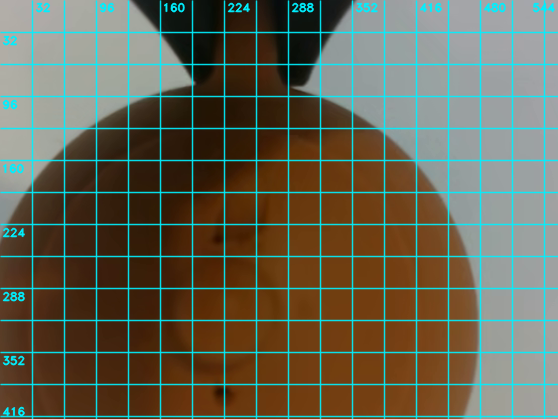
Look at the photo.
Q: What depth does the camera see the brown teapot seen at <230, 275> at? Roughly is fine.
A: 9cm
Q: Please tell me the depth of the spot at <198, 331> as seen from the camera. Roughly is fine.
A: 9cm
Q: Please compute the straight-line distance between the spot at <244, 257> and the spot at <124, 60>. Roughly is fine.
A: 24cm
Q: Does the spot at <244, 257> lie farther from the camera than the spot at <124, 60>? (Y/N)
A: N
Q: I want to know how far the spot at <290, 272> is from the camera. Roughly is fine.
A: 9cm
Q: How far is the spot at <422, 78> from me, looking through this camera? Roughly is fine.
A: 35cm
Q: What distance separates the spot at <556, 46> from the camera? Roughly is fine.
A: 34cm
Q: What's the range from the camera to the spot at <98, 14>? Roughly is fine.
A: 31cm
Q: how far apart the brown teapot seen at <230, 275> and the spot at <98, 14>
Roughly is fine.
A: 25cm
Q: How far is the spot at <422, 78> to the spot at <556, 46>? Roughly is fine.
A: 7cm
